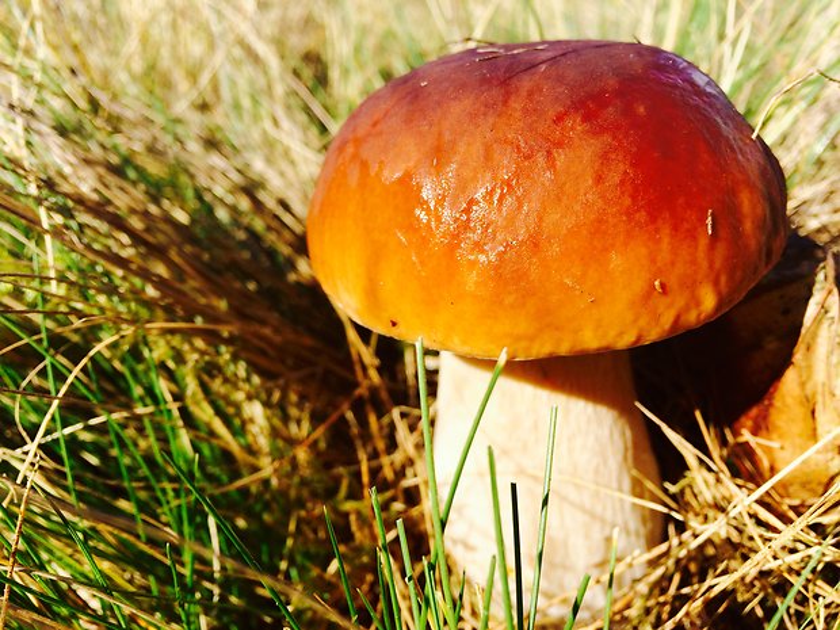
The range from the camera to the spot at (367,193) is 0.24 m.
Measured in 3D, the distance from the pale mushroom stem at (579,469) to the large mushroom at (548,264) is 0.08 m.
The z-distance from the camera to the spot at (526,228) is 0.22 m.
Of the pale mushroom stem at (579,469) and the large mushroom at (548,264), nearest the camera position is the large mushroom.
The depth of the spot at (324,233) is 0.25 m.
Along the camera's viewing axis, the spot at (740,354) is 0.29 m out.
